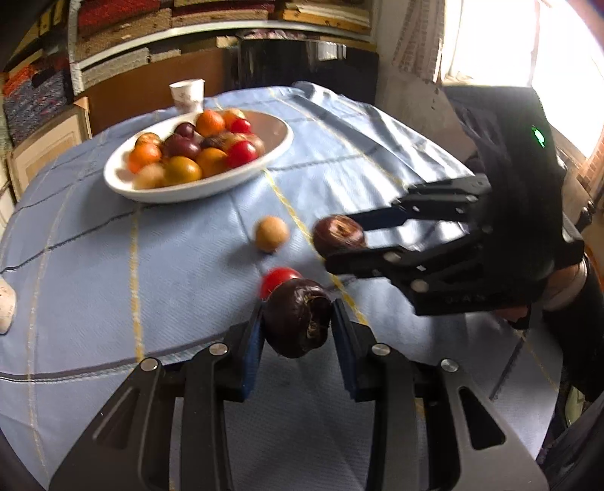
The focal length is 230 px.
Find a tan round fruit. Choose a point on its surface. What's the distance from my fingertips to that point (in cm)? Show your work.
Where the fingertips would meet: pixel (298, 309), depth ≈ 13.1 cm
Tan round fruit: pixel (271, 230), depth ≈ 17.6 cm
Ahead = object depth - fingertip depth = 17.6 - 13.1 = 4.5 cm
Right of the fingertips ≈ -2.0 cm
Down from the fingertips ≈ -4.8 cm
Total distance = sqrt(ahead^2 + right^2 + down^2) = sqrt(4.5^2 + (-2.0)^2 + (-4.8)^2) = 6.9 cm
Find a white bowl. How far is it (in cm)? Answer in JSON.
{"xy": [273, 130], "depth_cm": 30.1}
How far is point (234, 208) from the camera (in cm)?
21.9
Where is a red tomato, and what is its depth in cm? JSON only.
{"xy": [242, 152], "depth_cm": 20.3}
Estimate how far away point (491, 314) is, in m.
0.156
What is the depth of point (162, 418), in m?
0.050
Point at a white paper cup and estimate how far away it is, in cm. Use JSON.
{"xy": [187, 93], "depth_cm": 35.3}
